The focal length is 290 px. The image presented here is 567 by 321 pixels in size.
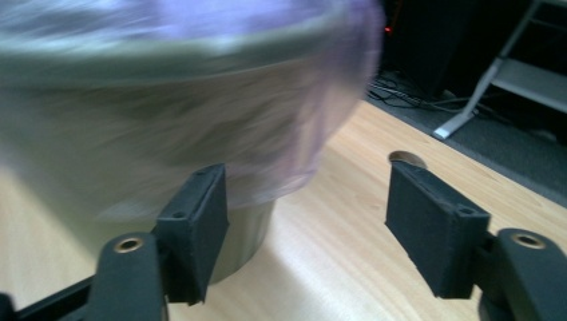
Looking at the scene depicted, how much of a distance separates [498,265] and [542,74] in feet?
6.214

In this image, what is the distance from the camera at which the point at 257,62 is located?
0.333 feet

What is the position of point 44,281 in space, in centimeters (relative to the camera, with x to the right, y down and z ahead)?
(-18.0, 9.1, 21.9)

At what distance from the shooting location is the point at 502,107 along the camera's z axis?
5.675 ft

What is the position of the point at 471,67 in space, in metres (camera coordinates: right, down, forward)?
(1.084, -0.538, 1.650)

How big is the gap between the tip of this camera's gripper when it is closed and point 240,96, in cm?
4.1

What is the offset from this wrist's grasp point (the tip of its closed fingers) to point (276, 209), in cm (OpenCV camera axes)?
(-1.5, 4.0, 18.0)

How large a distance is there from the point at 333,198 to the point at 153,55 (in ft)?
0.829

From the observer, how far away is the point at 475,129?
5.442 ft

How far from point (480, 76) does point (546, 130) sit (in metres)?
0.488

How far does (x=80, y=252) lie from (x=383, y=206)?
0.285m

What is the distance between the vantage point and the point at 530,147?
1.575m

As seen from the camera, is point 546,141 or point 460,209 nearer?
point 460,209

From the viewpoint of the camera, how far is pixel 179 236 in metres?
0.067

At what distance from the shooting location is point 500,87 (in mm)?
1637

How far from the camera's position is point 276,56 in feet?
0.344

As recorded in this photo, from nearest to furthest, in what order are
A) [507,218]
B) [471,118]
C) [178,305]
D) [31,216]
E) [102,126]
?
[102,126], [178,305], [31,216], [507,218], [471,118]

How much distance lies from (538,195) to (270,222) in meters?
0.331

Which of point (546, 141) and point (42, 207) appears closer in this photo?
point (42, 207)

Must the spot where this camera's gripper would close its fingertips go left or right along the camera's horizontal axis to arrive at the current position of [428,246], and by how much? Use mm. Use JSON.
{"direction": "right", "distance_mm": 31}

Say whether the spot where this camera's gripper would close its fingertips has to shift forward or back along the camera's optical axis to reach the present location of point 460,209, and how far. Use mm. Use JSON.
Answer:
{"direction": "back", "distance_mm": 43}

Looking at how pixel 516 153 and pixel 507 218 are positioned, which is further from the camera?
pixel 516 153

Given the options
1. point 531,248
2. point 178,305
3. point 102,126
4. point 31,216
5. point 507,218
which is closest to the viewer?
point 531,248

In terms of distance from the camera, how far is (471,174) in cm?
36.9

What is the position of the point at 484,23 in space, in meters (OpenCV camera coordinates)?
(0.989, -0.674, 1.406)

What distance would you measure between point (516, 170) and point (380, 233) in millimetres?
1556

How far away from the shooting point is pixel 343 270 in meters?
0.251
